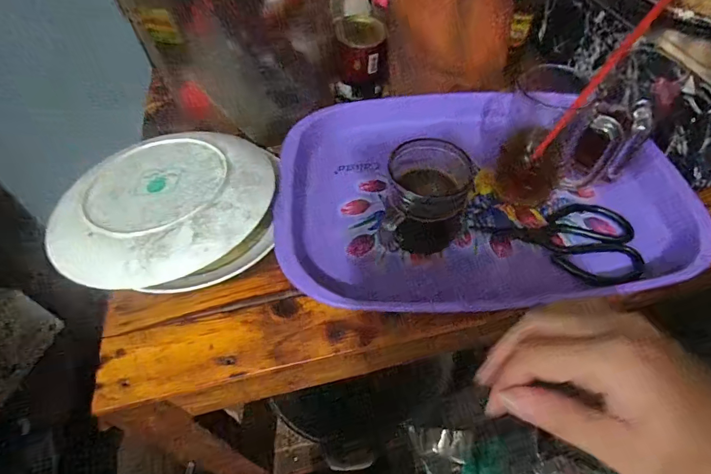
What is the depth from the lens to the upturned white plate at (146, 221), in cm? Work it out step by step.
Edges: (46, 255), (277, 162)
Actual span across the line of sight ≈ 22.0 cm
Span in pixels = √((277 - 46)² + (255 - 162)²) = 249 px
Focal length ≈ 400 px
Distance from the camera = focal length · actual span / span in pixels = 400 · 22.0 / 249 = 35.3 cm
